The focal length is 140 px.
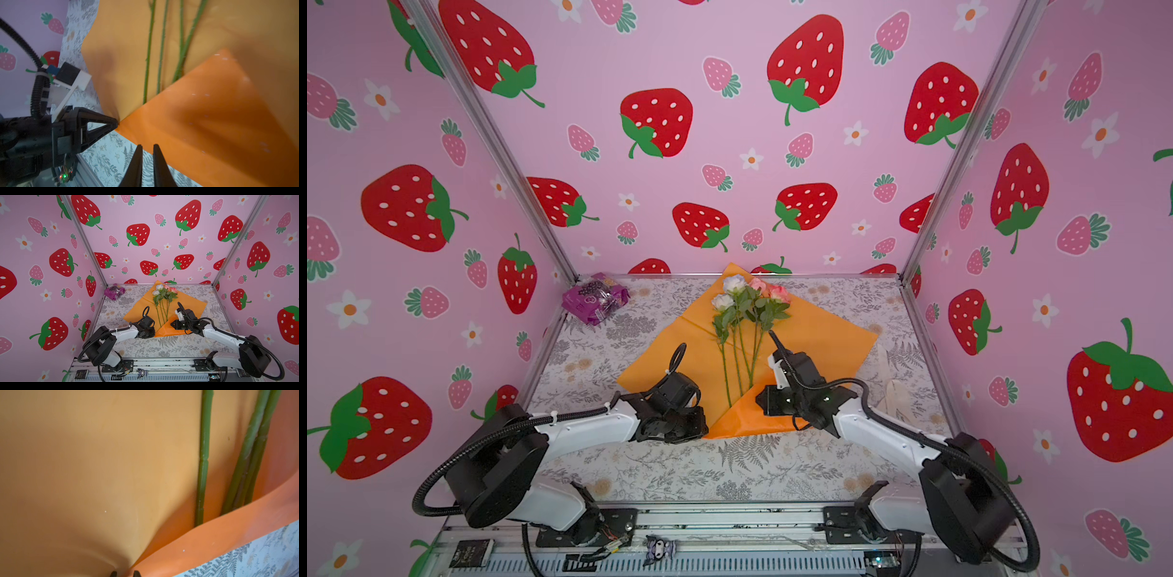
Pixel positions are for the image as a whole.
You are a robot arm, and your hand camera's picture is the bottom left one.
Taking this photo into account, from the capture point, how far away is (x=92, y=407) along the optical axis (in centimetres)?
6.2

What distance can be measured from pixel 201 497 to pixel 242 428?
62mm

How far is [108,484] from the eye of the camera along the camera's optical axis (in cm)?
7.2

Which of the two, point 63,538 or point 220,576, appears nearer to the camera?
point 63,538

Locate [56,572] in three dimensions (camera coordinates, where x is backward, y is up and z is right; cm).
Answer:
(-6.4, -4.4, -4.9)

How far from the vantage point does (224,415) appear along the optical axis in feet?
0.37

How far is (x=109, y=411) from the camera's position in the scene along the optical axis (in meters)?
0.07

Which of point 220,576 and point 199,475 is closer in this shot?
point 199,475

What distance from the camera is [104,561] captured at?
0.08 metres

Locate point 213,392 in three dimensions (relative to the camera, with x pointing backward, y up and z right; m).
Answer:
(-0.102, 0.052, 0.039)

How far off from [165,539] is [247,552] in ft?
0.53

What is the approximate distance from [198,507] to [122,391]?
9.3 centimetres

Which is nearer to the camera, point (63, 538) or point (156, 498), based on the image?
point (63, 538)

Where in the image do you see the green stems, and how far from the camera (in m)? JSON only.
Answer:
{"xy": [203, 452], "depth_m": 0.107}

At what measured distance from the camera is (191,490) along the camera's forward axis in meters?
0.11

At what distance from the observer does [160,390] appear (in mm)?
80

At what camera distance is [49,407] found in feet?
0.17
